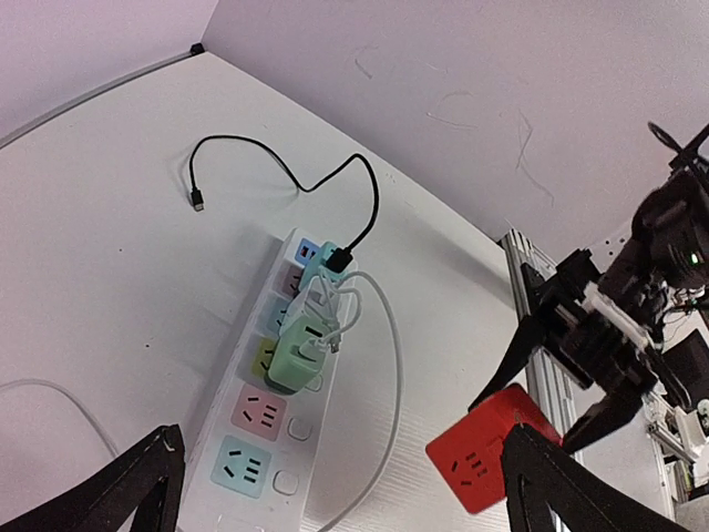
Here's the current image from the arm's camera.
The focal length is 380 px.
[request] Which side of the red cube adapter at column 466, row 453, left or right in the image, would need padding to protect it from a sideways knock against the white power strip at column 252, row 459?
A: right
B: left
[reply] B
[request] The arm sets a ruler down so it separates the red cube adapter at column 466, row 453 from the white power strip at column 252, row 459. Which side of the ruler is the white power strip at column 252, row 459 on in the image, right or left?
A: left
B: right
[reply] A
